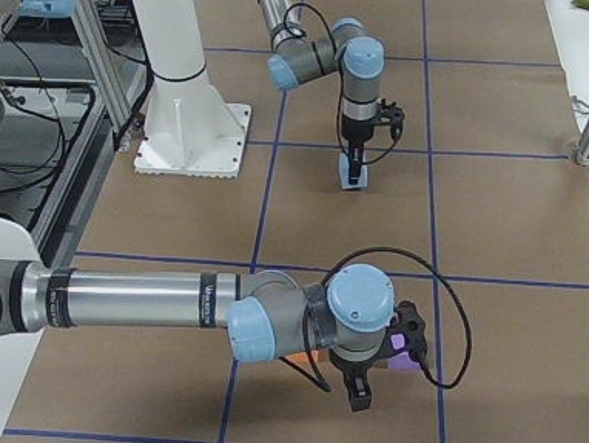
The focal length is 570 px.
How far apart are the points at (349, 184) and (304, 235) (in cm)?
16.9
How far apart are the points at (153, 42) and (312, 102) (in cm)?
49.2
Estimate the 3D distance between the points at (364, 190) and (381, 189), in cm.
4.7
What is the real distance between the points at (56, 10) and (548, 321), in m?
1.003
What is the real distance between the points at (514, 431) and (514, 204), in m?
0.570
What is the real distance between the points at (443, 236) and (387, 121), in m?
0.287
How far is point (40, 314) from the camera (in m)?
0.723
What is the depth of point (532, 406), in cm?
106.3
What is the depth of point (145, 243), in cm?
128.3
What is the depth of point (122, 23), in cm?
117.9
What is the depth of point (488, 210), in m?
1.349
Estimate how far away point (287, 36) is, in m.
1.226
